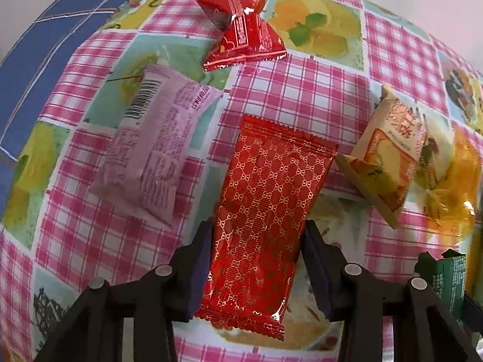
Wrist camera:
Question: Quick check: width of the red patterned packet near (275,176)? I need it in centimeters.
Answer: I'd put it at 4.5 centimeters.

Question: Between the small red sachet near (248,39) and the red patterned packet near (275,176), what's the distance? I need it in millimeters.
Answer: My estimate is 119 millimeters.

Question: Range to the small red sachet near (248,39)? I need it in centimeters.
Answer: 16.8 centimeters from the camera.

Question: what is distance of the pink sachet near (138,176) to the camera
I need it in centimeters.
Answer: About 11.4 centimeters from the camera.

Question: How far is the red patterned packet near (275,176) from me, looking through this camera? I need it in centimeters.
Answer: 12.3 centimeters or so.

